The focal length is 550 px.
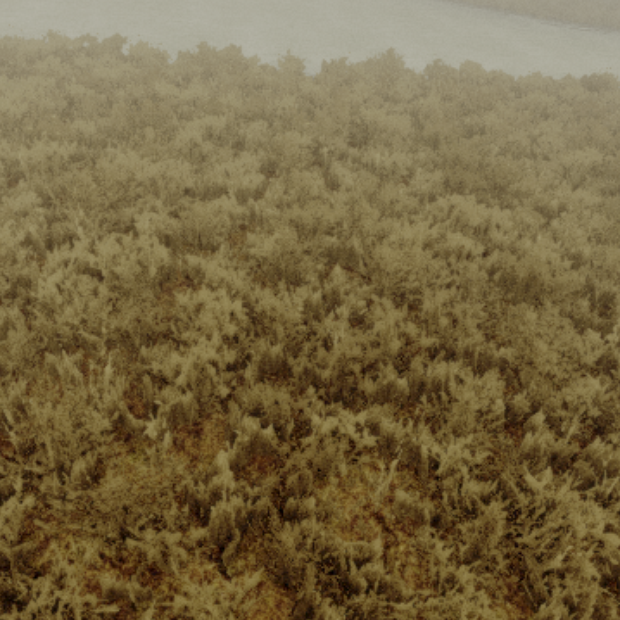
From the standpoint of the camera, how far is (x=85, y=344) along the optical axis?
490 cm

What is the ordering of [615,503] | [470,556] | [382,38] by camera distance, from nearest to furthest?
[470,556], [615,503], [382,38]

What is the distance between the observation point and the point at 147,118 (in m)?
7.97

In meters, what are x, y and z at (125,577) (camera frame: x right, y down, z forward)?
(-1.11, 1.59, 3.53)

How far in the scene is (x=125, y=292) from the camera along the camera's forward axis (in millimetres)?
5305

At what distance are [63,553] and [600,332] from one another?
4848 millimetres

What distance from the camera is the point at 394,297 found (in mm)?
6027

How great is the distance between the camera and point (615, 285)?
6.29 metres

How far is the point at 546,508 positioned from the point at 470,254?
332 cm

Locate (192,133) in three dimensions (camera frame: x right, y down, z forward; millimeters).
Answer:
(-1658, -2518, 7576)

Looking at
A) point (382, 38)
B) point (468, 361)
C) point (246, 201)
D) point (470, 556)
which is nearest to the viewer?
point (470, 556)

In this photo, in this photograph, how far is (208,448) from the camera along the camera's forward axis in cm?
430

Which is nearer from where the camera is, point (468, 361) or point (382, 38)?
point (468, 361)

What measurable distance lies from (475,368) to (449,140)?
17.2ft

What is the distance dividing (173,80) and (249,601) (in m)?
9.84

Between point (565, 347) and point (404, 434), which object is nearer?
point (404, 434)

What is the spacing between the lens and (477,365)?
5243mm

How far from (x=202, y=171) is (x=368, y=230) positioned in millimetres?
2660

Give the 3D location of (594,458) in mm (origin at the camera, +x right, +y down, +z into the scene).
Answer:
(2158, 1094, 4333)

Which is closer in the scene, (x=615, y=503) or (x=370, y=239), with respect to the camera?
(x=615, y=503)

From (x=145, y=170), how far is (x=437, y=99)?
19.8 feet

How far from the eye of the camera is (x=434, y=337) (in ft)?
16.9

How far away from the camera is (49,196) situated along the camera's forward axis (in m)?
6.57
